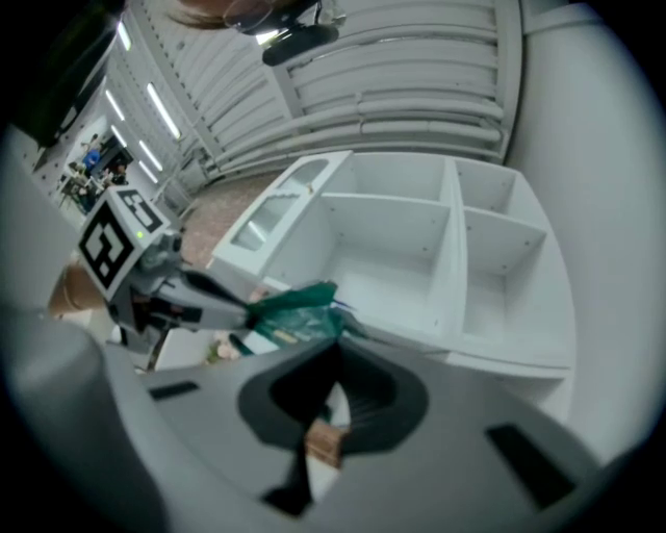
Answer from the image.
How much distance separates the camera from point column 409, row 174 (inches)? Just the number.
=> 22.5
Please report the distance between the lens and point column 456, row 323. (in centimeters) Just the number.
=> 20.3
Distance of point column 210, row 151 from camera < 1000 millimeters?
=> No.
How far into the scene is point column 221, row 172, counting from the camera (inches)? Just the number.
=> 79.6
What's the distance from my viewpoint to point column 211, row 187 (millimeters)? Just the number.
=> 2456
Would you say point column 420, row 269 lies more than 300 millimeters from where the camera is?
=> Yes.
